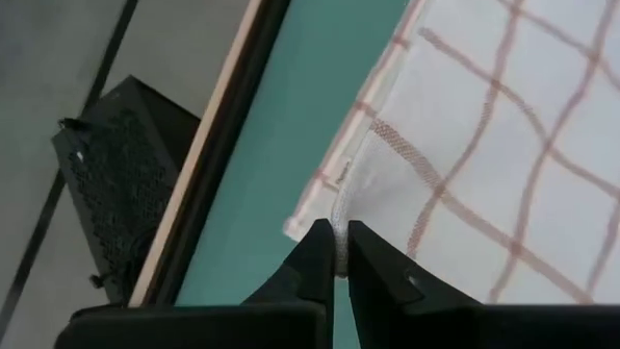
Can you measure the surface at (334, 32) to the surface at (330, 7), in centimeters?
about 2.8 cm
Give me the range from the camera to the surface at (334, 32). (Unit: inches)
about 11.9 in
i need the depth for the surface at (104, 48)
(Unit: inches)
about 59.2 in
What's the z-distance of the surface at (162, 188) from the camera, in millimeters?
about 587 mm
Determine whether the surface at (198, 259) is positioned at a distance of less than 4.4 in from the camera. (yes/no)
no
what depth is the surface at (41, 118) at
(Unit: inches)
about 60.3 in
